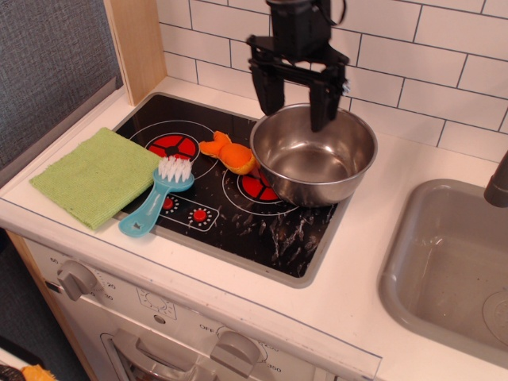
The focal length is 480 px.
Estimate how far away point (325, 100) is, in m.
0.392
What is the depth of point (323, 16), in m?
0.393
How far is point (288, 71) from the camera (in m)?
0.414
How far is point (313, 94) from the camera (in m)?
0.394
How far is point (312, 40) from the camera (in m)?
0.394
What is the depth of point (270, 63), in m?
0.428
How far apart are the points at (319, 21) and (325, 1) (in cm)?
1.6
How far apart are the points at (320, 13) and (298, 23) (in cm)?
2.7
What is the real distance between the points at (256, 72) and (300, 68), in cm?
4.0
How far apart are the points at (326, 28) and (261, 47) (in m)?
0.057
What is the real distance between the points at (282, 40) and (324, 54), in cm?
3.5
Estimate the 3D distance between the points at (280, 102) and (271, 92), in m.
0.019
